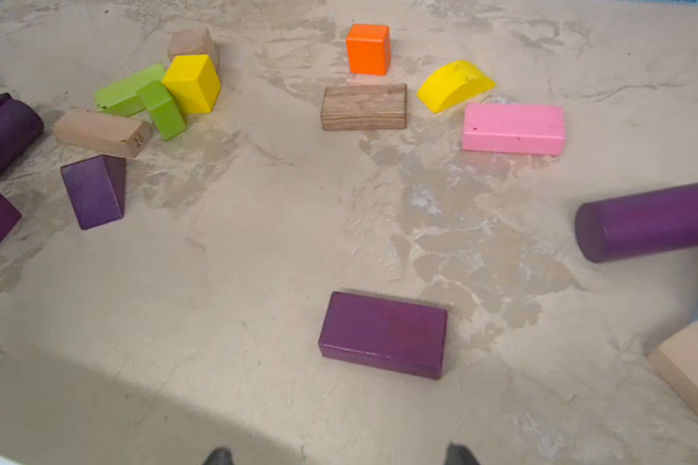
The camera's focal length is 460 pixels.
- How much distance separates the camera from the purple cylinder? (in m) Answer in a sentence.
- The camera is separated from the purple cylinder by 0.223 m.
- How far is the tabletop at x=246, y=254 from me, looking through this camera? (in m) Answer in a sentence.
- The range from the camera to the tabletop is 0.278 m.
- The length of the oblong purple brick is what? (in m) Answer in a sentence.
- The overall length of the oblong purple brick works out to 0.059 m.
- Tell me the distance from the viewpoint to the oblong purple brick. (in m) Answer in a sentence.
- The depth of the oblong purple brick is 0.220 m.
